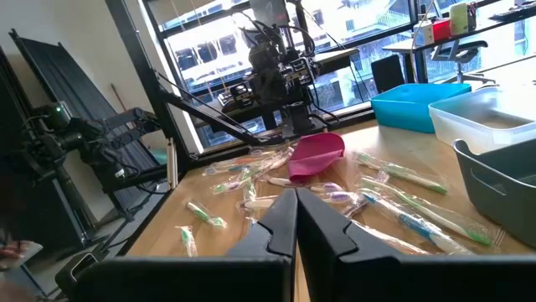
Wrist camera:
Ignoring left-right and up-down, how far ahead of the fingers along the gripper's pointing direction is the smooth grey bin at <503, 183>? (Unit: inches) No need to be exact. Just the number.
5
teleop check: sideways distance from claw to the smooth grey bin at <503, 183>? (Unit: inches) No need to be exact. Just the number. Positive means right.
8
